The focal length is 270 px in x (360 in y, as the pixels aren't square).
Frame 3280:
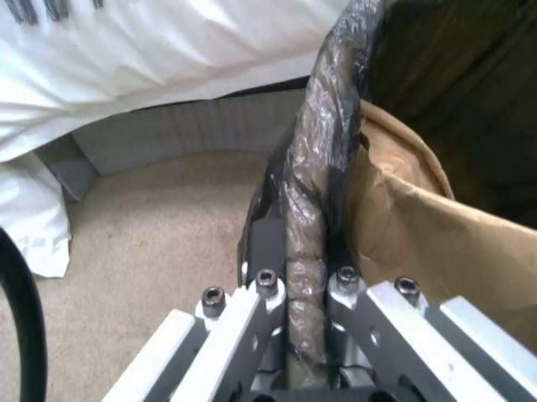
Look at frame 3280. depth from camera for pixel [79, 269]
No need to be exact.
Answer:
70 centimetres.
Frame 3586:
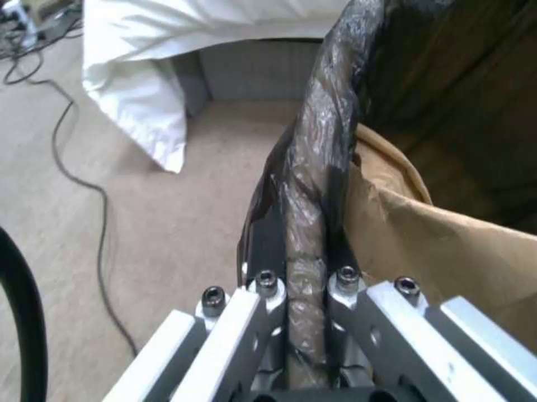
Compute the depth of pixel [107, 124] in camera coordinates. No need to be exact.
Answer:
98 centimetres.
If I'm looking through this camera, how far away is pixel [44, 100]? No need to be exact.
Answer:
114 centimetres.
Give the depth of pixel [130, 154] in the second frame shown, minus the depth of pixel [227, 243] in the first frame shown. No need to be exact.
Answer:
20 centimetres.
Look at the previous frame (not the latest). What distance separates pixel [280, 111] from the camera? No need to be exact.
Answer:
70 centimetres.
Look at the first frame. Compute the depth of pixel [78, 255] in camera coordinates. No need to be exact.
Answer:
73 centimetres.
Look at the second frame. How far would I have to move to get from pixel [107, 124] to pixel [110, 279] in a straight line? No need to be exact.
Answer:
53 centimetres.
